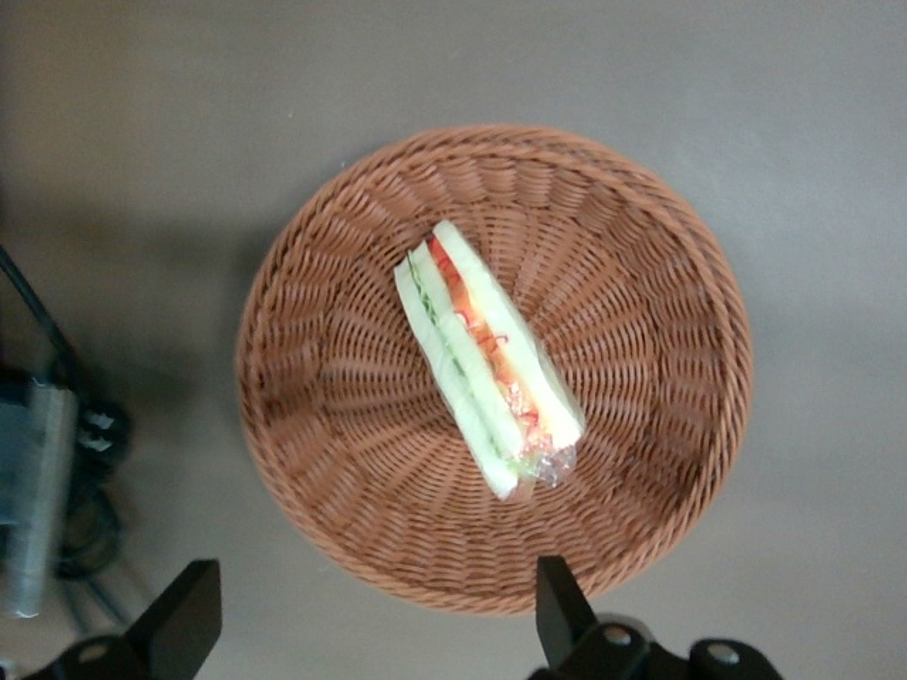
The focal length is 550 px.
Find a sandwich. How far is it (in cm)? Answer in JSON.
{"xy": [485, 357], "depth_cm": 26.2}
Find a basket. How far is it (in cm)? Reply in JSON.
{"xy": [328, 468], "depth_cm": 36.1}
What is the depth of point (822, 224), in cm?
33.5
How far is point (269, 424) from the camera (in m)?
0.333
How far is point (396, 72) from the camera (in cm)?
32.4
